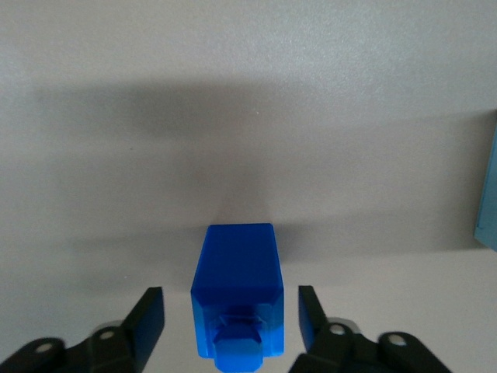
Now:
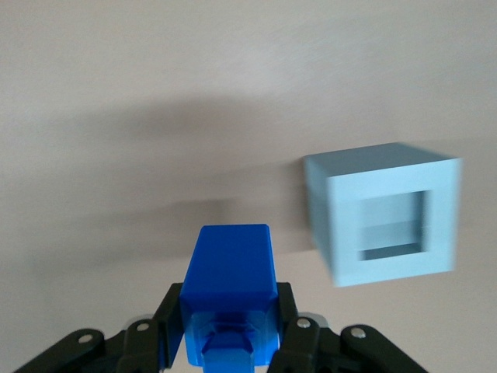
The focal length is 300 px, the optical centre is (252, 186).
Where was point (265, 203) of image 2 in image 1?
[425, 178]
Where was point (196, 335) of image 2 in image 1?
moved
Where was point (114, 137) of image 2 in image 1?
[221, 52]
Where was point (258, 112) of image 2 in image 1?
[451, 32]
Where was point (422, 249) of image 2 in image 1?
out of view
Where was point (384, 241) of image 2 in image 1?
out of view
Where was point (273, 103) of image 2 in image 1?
[479, 19]
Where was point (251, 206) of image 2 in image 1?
[403, 180]
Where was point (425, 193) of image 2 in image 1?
out of view
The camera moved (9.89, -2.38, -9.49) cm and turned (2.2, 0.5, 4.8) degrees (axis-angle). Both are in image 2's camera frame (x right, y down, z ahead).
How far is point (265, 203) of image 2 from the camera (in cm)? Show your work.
Match in image 1: (425, 178)
Lens distortion: small
With the camera's turn undone = (425, 178) rotated by (-2.2, -0.5, -4.8) degrees = (421, 175)
Disparity in x = 421 - 265 = 156 px
Pixels from centre = 421 - 252 = 169 px
Depth = (focal length · move right - pixels from centre · move ahead) / disparity = (300 · 9.89 - 169 · (-9.49)) / 156 = (2967 - (-1603.81)) / 156 = 4570.81 / 156 = 29.3 cm
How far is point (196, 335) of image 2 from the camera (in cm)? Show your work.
Match in image 1: it moved, so can't triangulate
Estimated depth ≈ 13.5 cm
